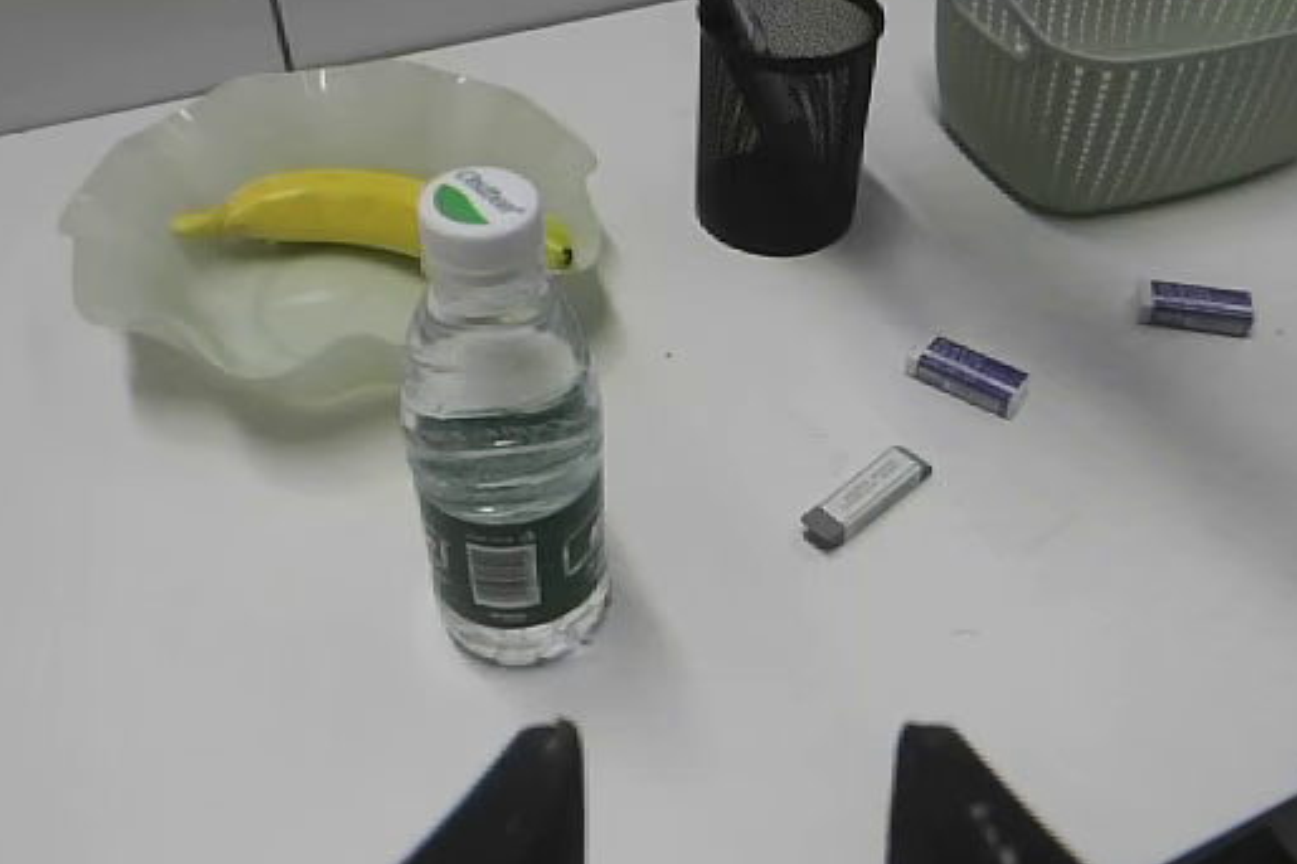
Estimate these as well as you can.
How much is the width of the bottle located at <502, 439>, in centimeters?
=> 5.5 cm.
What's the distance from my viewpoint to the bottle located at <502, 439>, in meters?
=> 0.338 m.
